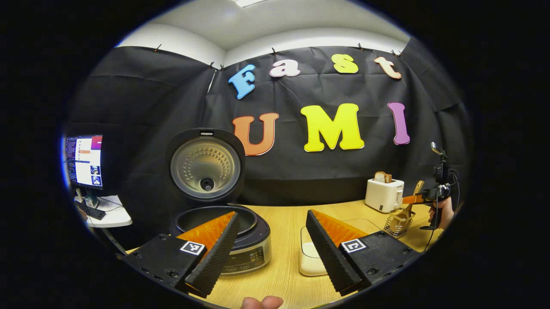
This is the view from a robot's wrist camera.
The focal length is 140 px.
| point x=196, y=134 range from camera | 0.269 meters. |
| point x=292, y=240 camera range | 0.359 meters. |
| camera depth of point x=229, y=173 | 0.362 meters. |
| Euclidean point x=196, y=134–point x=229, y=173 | 0.151 meters. |
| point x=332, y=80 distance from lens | 0.625 meters. |
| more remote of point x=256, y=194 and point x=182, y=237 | Point x=256, y=194. |
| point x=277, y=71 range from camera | 0.761 meters. |
